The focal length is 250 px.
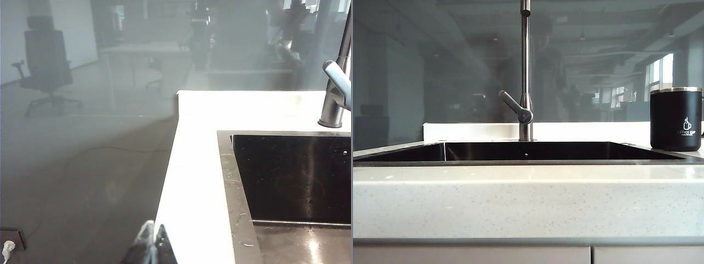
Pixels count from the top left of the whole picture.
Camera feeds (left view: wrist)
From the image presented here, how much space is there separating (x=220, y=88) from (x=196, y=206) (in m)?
0.38

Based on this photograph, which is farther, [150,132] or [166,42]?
[150,132]

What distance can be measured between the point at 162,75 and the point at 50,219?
616 millimetres

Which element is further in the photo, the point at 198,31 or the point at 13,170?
the point at 13,170

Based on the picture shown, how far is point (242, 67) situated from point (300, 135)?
0.21 metres

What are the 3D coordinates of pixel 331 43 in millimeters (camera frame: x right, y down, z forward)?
(337, -199, 556)

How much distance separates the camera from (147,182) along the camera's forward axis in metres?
0.74

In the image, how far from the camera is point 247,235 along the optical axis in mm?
259

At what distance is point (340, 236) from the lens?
1.705 feet

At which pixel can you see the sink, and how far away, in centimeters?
(227, 165), 39.1 centimeters

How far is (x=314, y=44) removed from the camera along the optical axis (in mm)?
561

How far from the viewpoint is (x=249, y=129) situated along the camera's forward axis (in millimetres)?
539

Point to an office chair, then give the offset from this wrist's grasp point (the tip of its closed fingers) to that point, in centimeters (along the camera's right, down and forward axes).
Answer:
[46, 60], offset (-32.4, -21.8, 53.2)

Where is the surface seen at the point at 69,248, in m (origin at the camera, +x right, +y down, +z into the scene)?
(-0.389, 0.407, 0.879)

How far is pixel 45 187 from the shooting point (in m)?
0.78

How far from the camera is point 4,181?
2.588 feet

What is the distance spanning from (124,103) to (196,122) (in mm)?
200

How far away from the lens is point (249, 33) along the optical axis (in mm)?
567

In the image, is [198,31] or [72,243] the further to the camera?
[72,243]
